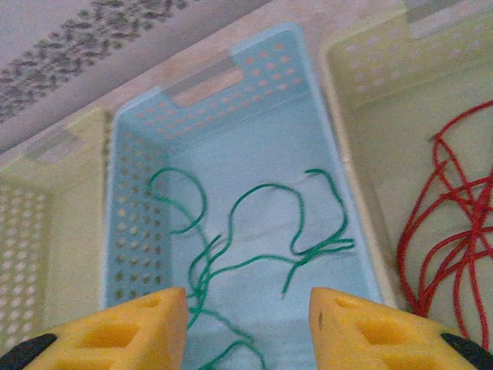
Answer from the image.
> What horizontal direction, left or right, takes the pale yellow bin near (370,78) to the light blue bin near (126,223) in this picture?
left
> To get to the light blue bin near (126,223), does the pale yellow bin near (370,78) need to travel up or down in the frame?
down
